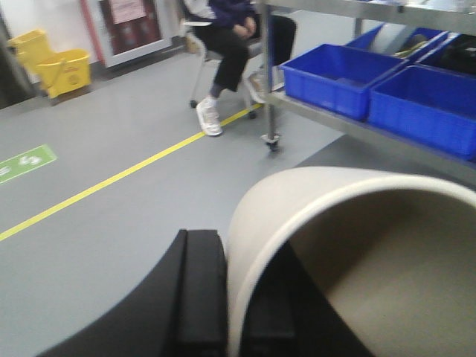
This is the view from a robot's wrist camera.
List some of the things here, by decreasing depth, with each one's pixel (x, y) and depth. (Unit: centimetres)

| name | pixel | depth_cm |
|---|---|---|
| yellow mop bucket | [59, 73] | 299.3 |
| blue plastic bin | [336, 79] | 189.7 |
| blue plastic bin | [408, 111] | 134.9 |
| metal shelf cart | [422, 15] | 111.9 |

